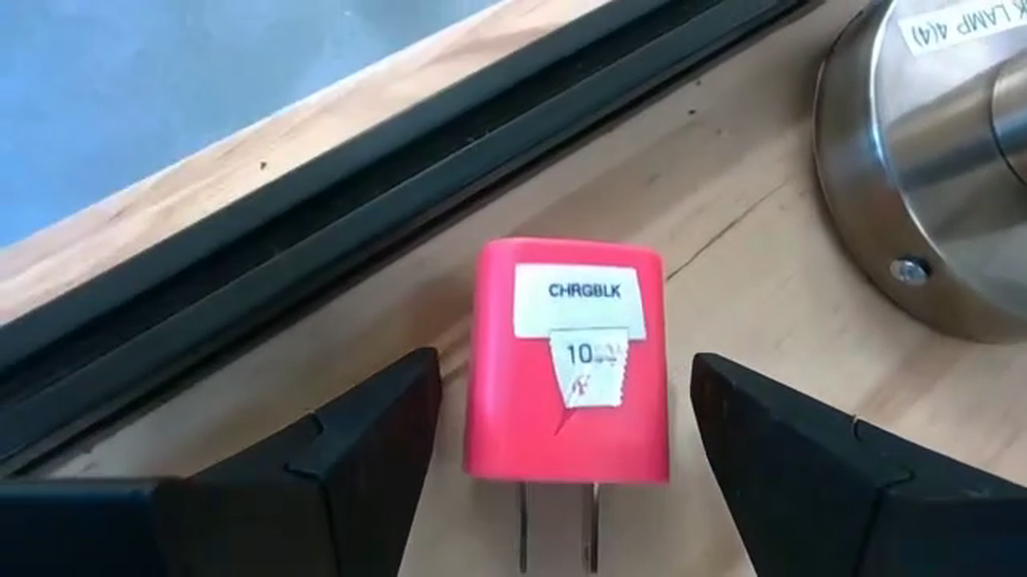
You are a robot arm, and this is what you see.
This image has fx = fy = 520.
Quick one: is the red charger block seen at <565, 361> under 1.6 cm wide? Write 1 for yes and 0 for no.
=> 0
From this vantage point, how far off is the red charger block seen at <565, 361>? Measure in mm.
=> Looks like 83 mm.
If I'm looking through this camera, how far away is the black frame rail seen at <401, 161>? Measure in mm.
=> It's roughly 99 mm from the lens.
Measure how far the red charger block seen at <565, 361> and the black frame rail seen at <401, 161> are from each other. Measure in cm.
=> Somewhere around 5.0 cm.
